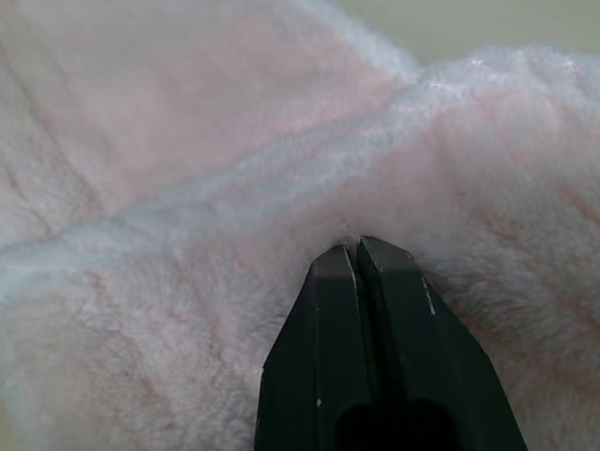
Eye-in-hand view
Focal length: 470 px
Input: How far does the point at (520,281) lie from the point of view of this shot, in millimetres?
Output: 83
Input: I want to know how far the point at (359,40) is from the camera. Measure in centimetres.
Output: 13.2
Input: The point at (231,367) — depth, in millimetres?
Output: 80
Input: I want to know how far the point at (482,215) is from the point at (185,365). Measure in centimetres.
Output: 6.2
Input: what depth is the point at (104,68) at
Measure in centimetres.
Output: 13.6
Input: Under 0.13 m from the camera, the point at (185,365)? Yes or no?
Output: Yes.
